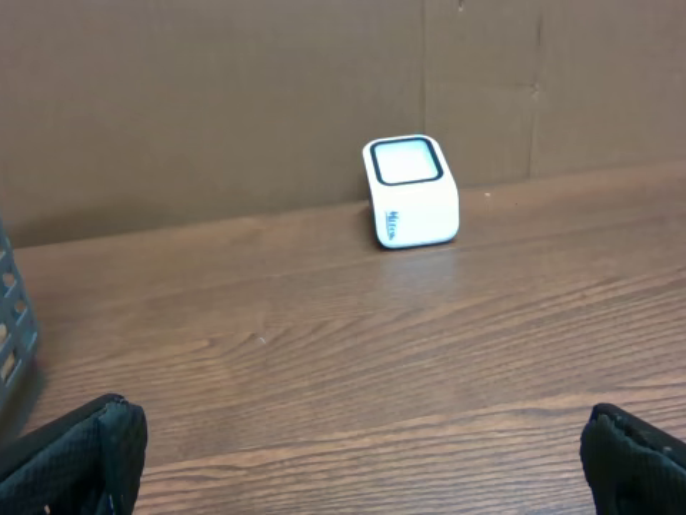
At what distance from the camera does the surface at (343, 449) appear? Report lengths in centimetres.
Somewhere near 28.9 cm.

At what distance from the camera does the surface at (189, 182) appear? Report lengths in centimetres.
Somewhere near 61.0 cm.

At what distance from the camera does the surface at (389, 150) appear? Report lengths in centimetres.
Somewhere near 53.0 cm.

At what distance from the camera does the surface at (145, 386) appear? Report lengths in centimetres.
Somewhere near 36.0 cm.

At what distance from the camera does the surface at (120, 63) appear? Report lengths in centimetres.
Somewhere near 53.7 cm.

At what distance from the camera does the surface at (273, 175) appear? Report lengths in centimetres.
Somewhere near 61.4 cm.

